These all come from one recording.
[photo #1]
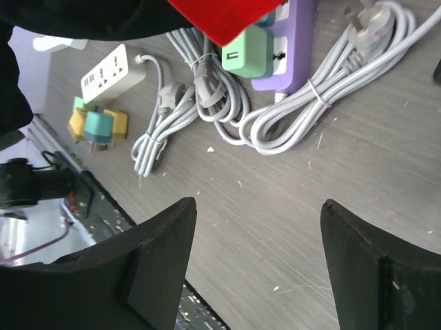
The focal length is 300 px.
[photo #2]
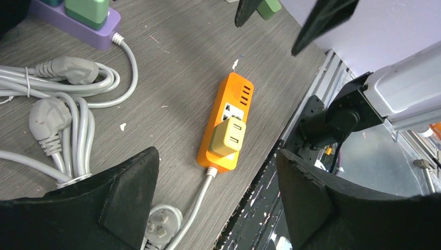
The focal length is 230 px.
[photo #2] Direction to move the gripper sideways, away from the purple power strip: right.
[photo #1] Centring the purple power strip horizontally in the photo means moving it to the left.
